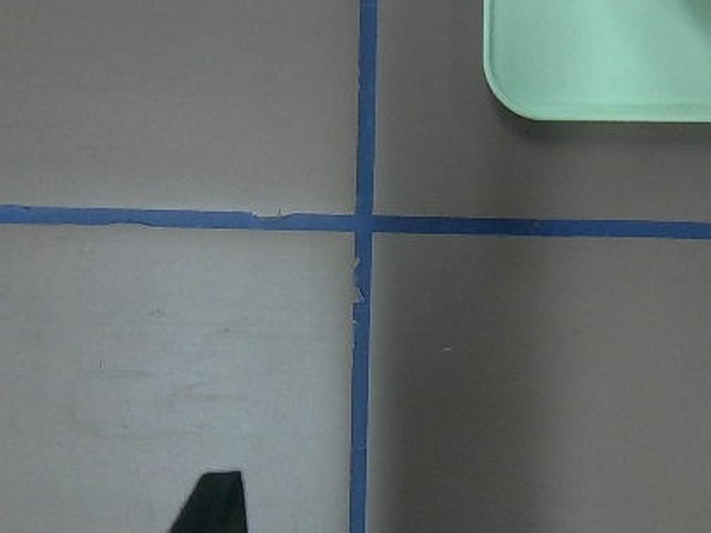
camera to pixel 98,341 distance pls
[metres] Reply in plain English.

Measured from the camera, pixel 98,341 is 0.473 meters away.

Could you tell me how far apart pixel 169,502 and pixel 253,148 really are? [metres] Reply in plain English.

The actual distance between pixel 169,502 and pixel 253,148 is close to 0.214 meters.

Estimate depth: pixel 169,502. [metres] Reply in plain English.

The camera sees pixel 169,502 at a depth of 0.483 meters.

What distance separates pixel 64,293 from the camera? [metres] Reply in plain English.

From the viewpoint of this photo, pixel 64,293 is 0.471 meters away.

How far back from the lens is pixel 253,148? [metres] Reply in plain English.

The z-distance from the camera to pixel 253,148 is 0.457 meters.

